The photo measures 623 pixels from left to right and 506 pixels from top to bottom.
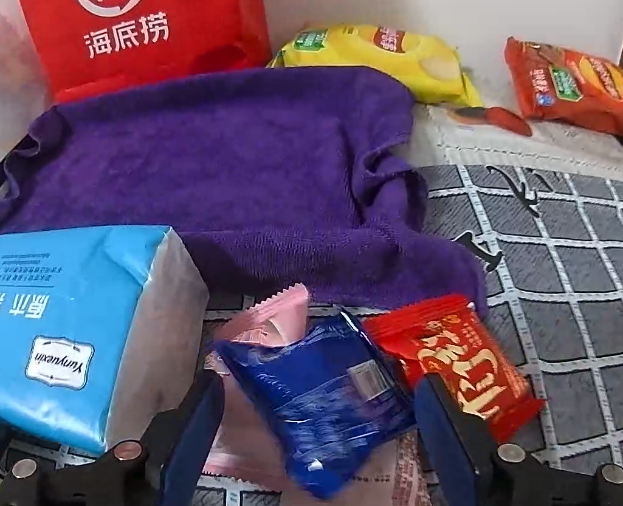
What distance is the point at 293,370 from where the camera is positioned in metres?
0.11

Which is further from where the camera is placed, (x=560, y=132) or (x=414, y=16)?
(x=414, y=16)

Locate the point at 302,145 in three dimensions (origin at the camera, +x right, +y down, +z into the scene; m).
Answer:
(-0.006, -0.074, 0.252)

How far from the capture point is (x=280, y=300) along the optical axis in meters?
0.13

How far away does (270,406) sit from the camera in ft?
0.35

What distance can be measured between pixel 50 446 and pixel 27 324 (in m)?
0.07

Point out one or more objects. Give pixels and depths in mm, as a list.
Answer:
- blue packet (325,398): 108 mm

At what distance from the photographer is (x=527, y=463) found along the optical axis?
63 mm

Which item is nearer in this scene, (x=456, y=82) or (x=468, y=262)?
(x=468, y=262)

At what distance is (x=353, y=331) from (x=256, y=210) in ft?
0.36

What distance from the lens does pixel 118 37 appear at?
26.8 centimetres

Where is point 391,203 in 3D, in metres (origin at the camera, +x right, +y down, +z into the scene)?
(0.035, -0.022, 0.162)

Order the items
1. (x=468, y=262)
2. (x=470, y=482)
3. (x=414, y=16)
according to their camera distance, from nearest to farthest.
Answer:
1. (x=470, y=482)
2. (x=468, y=262)
3. (x=414, y=16)

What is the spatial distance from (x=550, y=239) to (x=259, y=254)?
6.53 inches

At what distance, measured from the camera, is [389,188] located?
0.17 meters

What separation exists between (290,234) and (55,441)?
117 mm

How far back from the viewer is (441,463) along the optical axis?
80 millimetres

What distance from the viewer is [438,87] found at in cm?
28.6
